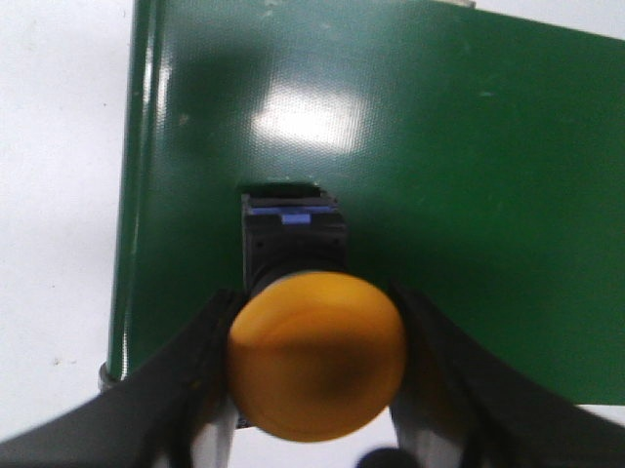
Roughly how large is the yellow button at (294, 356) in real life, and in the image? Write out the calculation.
Real size ≈ 3.7 cm
Opposite edges: (228, 356), (405, 356)
Size in pixels = 405 - 228 = 177 px
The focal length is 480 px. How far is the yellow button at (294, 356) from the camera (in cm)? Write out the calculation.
Depth = focal length * real size / size in pixels = 480 * 3.7 / 177 = 10.0 cm
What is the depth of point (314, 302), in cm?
9.6
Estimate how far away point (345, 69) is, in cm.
16.2
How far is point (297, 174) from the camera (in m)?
0.167
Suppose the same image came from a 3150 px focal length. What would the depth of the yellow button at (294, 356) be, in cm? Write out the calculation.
Depth = focal length * real size / size in pixels = 3150 * 3.7 / 177 = 65.8 cm
